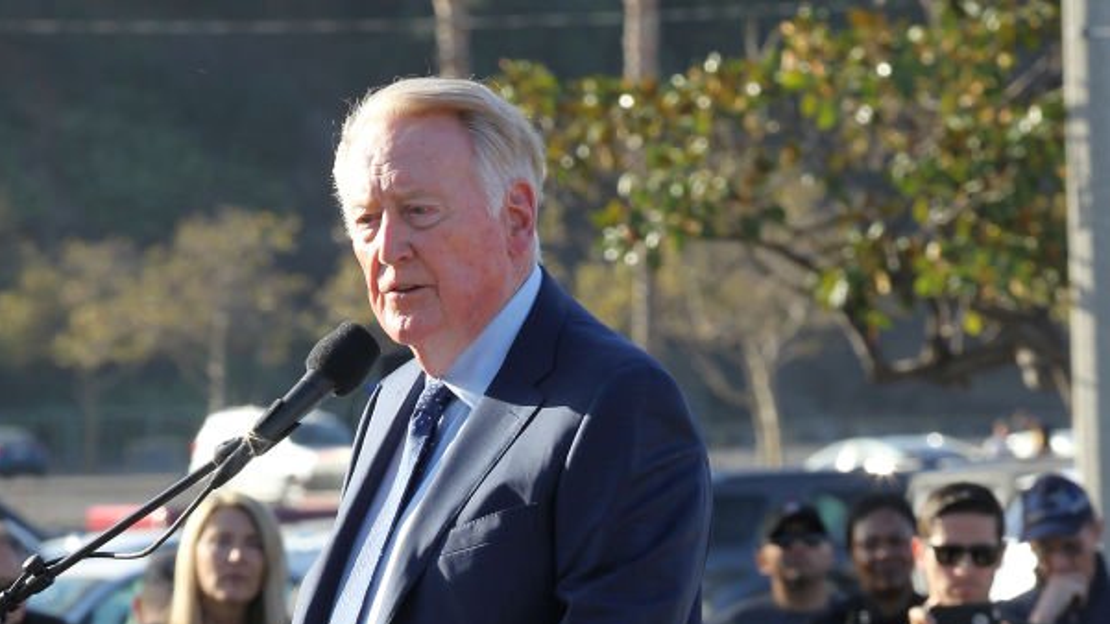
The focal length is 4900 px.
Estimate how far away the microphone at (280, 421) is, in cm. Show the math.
Edges: (207, 492), (369, 330)
Physical span across the view ≈ 30.7 cm
Apparent span = √((369 - 207)² + (492 - 330)²) = 229 px
Distance from the camera = focal length · physical span / apparent span = 4900 · 30.7 / 229 = 656.9 cm
